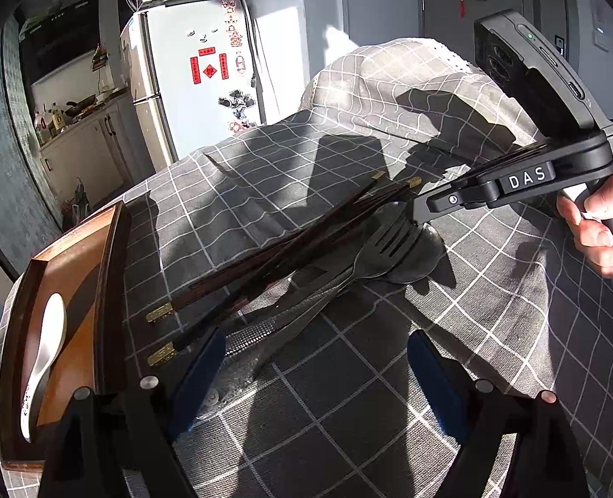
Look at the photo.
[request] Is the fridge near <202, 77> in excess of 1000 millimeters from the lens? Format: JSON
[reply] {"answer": false}
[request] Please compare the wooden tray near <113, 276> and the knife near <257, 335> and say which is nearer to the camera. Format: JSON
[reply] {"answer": "knife"}
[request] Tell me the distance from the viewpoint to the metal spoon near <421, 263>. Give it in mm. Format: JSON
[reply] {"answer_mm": 166}
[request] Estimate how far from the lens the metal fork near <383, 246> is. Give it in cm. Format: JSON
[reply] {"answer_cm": 17.9}
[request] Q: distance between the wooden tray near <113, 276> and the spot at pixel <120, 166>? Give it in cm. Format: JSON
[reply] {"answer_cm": 199.6}
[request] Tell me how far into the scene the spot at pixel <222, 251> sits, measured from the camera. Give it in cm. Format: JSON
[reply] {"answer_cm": 20.1}
